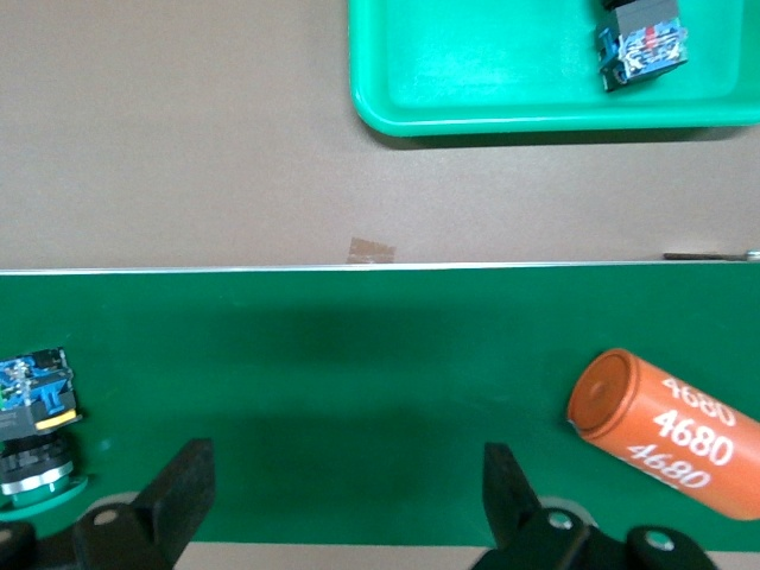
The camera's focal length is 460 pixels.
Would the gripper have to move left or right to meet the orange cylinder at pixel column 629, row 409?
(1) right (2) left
1
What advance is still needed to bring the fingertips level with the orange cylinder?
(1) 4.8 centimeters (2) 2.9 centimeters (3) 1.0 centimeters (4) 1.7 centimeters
2
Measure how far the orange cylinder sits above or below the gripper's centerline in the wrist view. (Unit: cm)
0.5 centimeters up
